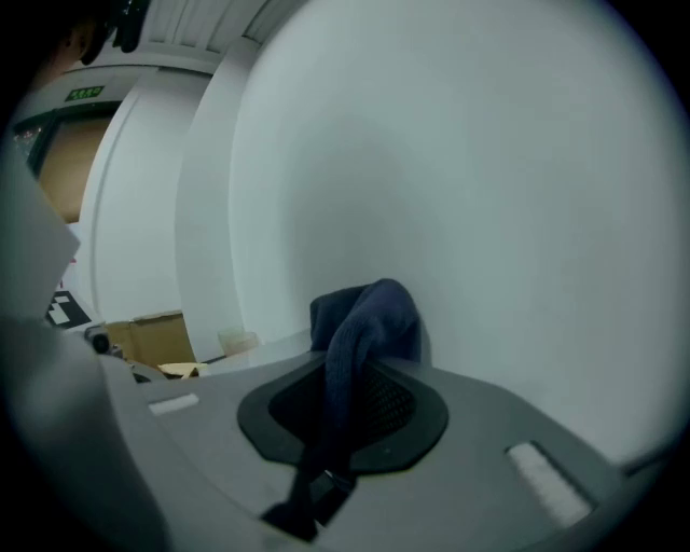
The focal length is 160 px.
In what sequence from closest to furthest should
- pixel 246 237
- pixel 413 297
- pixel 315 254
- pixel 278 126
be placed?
pixel 413 297 → pixel 315 254 → pixel 278 126 → pixel 246 237

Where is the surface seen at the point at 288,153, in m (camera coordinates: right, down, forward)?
(-0.094, -0.196, 0.223)

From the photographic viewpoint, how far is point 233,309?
509 mm

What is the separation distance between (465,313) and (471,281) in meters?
0.023

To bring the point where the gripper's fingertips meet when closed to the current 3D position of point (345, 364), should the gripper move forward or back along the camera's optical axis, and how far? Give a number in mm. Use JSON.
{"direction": "back", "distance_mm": 21}

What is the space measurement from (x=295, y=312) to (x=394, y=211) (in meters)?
0.207

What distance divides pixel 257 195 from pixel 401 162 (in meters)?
0.324

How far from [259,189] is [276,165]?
0.273 feet

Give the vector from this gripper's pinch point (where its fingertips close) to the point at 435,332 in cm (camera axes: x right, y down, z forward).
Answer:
(7.8, -0.6, 1.0)

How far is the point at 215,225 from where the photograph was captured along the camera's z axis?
0.478 m

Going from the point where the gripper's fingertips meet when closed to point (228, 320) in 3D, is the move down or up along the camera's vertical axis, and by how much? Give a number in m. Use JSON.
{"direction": "down", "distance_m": 0.115}

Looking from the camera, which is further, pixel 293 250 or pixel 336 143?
pixel 293 250

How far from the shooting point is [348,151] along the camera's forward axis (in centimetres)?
14.8

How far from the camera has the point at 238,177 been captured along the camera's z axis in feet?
1.360

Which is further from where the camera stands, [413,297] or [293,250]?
[293,250]

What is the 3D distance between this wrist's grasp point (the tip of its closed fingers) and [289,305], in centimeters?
18.0

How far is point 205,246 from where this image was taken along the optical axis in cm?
45.4

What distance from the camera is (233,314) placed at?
0.506 m

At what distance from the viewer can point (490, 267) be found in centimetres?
8.6

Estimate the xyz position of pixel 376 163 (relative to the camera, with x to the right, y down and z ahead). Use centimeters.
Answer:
(2.8, -10.0, 13.1)

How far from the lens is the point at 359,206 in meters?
0.149

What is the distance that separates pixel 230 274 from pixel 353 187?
56.3 centimetres

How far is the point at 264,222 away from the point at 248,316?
323 millimetres

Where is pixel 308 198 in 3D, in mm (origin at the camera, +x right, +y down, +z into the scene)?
(-49, -97, 198)

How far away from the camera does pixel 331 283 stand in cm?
18.8

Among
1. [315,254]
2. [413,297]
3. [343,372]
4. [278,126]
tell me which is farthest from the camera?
[278,126]

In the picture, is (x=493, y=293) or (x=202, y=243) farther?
(x=202, y=243)
